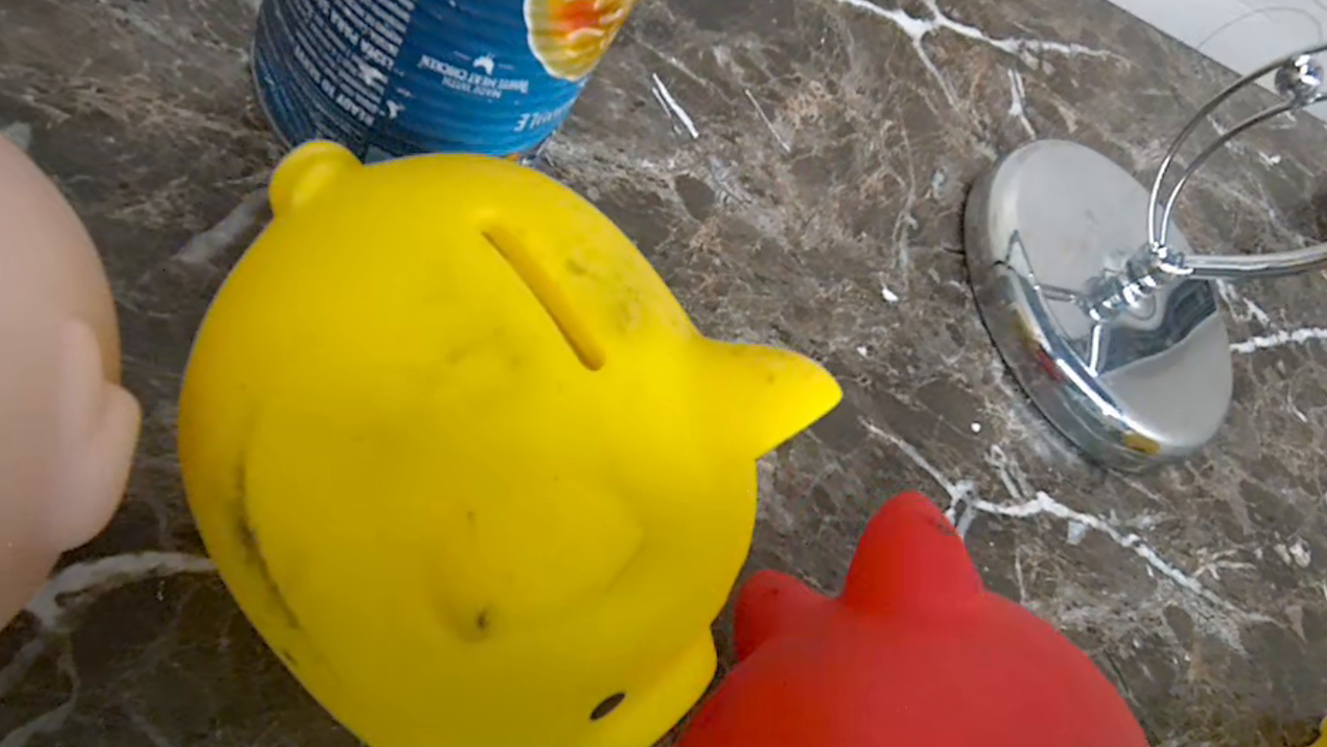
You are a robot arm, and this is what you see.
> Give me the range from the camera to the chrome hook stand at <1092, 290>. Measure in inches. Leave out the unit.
15.5
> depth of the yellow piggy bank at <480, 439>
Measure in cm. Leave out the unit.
14.6
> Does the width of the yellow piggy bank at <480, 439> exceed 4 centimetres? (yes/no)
yes
